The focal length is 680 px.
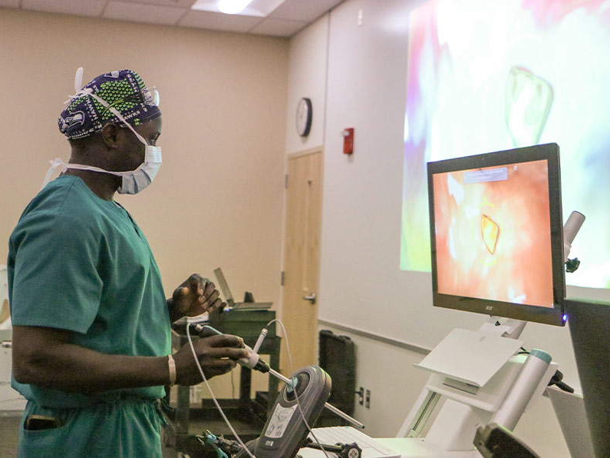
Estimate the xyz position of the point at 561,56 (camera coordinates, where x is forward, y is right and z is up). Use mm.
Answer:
(2616, 990, 665)

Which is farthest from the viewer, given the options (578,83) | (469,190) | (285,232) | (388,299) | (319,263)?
(285,232)

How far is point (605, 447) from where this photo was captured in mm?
928

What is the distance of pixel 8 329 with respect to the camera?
5047 mm

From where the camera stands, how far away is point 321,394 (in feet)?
4.28

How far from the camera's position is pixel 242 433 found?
4391 millimetres

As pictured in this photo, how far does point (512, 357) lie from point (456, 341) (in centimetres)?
19

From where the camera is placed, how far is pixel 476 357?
169 centimetres

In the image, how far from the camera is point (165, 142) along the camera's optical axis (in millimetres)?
5520

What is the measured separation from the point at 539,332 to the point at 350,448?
4.73 feet

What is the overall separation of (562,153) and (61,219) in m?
1.99

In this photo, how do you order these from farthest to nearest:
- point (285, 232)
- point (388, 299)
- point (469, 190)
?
1. point (285, 232)
2. point (388, 299)
3. point (469, 190)

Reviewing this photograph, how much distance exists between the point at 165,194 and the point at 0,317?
5.10 feet

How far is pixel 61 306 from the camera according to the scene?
3.90 feet

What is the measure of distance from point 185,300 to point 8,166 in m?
4.21

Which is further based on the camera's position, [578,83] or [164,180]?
[164,180]

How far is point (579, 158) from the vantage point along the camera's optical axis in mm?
2491

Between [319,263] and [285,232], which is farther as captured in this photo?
[285,232]

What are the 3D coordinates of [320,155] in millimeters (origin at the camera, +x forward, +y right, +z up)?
(5011, 113, 540)

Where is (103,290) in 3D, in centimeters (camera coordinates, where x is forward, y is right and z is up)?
(129, -38, -12)

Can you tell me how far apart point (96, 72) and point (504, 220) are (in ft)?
14.4

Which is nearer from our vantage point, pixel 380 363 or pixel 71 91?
pixel 380 363

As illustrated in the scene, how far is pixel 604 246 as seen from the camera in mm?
2358
